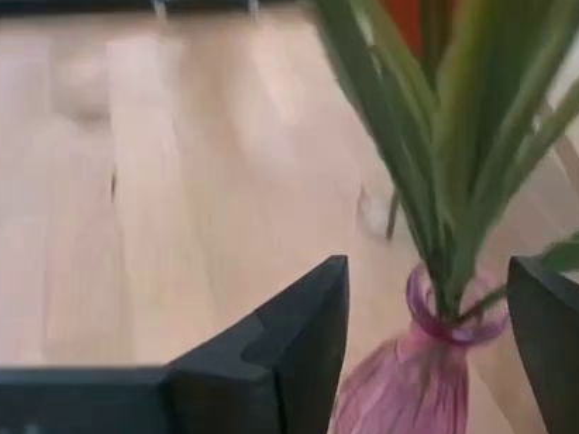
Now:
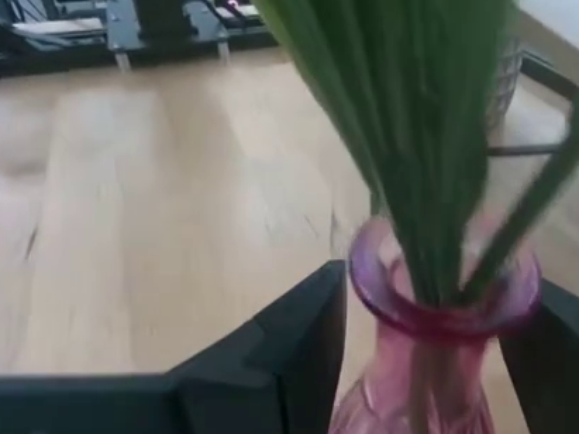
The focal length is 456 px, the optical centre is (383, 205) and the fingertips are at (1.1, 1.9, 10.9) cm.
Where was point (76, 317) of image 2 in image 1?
[163, 256]
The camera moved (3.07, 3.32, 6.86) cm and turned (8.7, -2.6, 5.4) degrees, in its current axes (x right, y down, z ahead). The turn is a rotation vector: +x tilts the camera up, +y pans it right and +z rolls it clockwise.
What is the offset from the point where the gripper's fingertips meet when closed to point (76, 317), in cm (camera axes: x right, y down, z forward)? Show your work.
Same point in image 1: (163, 256)
Lens distortion: small
Corrected for the turn = (163, 256) rotated by (-8.7, 2.6, -5.4) degrees = (190, 346)
Parallax in x = 190 - 76 = 114 px
Pixels from centre = 190 - 383 = -193 px
Depth = (focal length · move right - pixels from centre · move ahead) / parallax = (456 · 3.07 - (-193) · 6.86) / 114 = (1399.92 - (-1323.98)) / 114 = 2723.9 / 114 = 23.9 cm
Right of the camera = (x - centre x) · depth / focal length = (76 - 383) · 23.9 / 456 = -16.1 cm
Down from the camera = (y - centre y) · depth / focal length = (317 - 205) · 23.9 / 456 = 5.9 cm
Offset = (right, down, depth) - fingertips = (-16.1, 5.9, 23.9) - (1.1, 1.9, 10.9) = (-17.2, 4.0, 13.0) cm
Between the fingers? no
